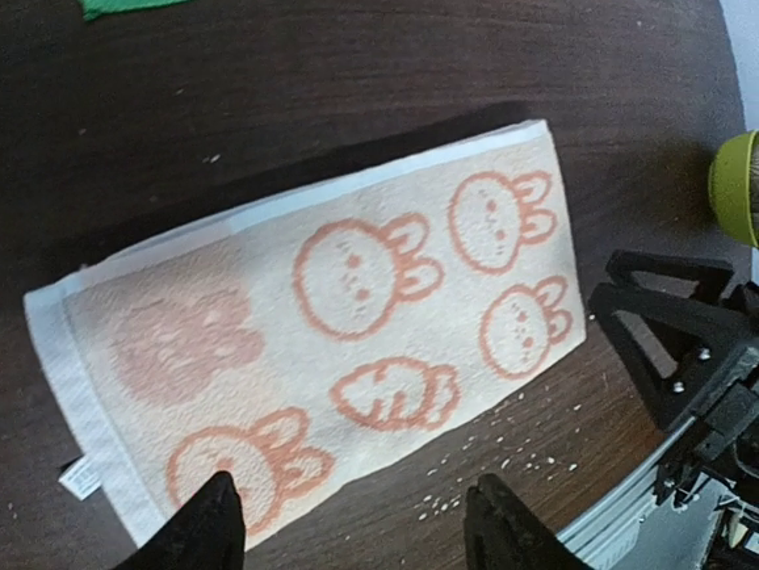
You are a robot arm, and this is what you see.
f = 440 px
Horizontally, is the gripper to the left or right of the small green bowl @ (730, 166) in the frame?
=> left
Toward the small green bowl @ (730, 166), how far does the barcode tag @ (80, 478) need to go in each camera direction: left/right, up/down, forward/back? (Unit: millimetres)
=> right by 452 mm, up by 182 mm and forward by 125 mm
